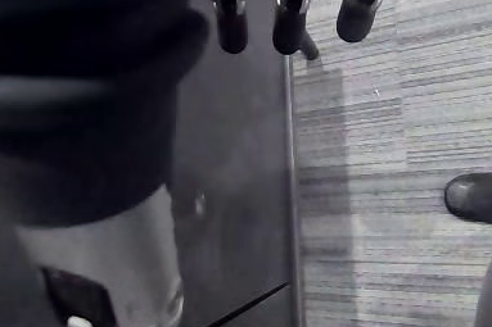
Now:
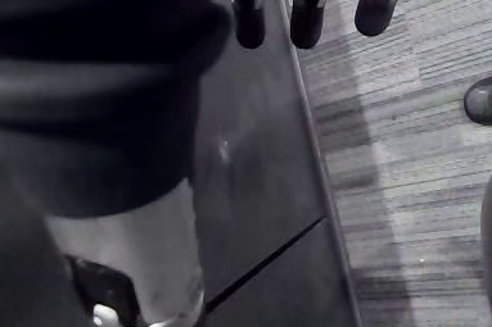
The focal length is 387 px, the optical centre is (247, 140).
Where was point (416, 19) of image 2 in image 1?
[411, 106]
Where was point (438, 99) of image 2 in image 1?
[420, 184]
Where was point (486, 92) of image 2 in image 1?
[466, 188]
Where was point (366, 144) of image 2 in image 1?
[345, 214]
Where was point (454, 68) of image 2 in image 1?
[439, 158]
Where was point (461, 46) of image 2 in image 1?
[449, 139]
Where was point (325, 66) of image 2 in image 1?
[319, 130]
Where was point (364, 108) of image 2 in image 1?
[349, 178]
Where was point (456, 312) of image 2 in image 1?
out of view
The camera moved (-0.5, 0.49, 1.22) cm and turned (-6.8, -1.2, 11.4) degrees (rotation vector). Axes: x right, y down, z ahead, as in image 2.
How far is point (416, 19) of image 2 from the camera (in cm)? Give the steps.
In image 1: (411, 106)
Lens distortion: small
With the camera's turn undone = (411, 106) rotated by (6.8, 1.2, -11.4) degrees = (410, 25)
Shift in x = 410 - 416 = -6 px, too small to triangulate
Estimated depth ~ 58.0 cm
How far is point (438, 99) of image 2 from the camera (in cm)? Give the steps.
In image 1: (420, 184)
Lens distortion: small
With the camera's turn undone = (420, 184) rotated by (6.8, 1.2, -11.4) degrees = (430, 102)
Shift in x = 430 - 438 = -8 px, too small to triangulate
Estimated depth ~ 56.7 cm
